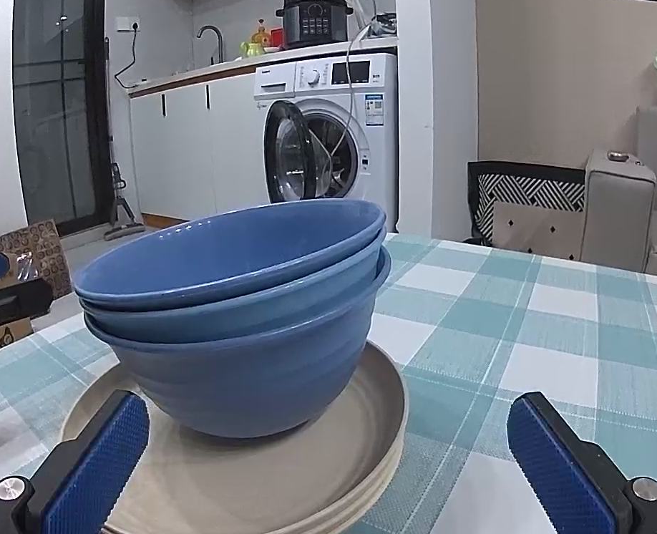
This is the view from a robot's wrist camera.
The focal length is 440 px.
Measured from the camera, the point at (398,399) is 0.222 m away.
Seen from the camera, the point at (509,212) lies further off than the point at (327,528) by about 1.649 m.
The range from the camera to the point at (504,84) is 1.653 m.
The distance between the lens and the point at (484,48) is 1.651 m.
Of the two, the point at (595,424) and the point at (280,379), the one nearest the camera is the point at (280,379).
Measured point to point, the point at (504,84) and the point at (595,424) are 1.761 m apart.
